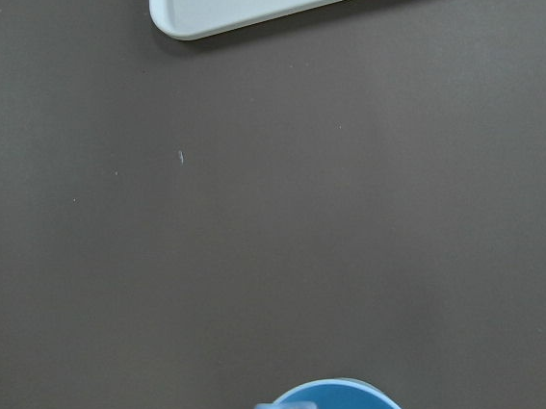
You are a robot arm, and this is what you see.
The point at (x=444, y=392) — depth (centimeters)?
24.9 cm.
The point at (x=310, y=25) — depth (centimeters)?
32.3 cm.
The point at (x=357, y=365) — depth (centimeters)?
26.2 cm.
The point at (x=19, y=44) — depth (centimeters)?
38.4 cm.
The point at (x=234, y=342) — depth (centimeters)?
28.2 cm.
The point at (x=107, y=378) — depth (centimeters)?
29.5 cm.
